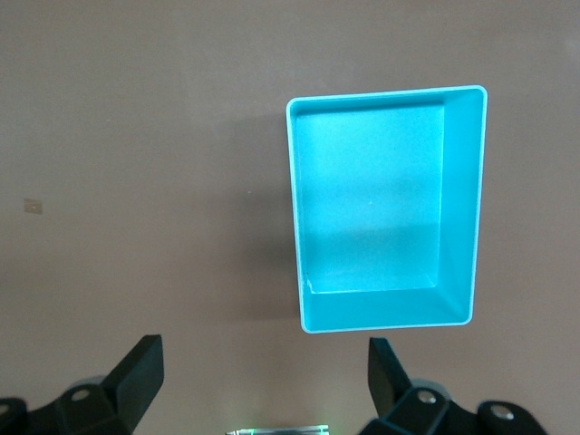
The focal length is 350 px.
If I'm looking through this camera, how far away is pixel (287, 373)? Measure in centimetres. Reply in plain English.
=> About 63.4 cm from the camera.
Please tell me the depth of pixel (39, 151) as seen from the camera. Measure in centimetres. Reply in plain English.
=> Roughly 54.0 cm.
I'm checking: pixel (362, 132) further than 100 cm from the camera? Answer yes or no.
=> no
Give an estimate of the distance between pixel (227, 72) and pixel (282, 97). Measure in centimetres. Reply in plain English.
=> 8.6 cm or so.
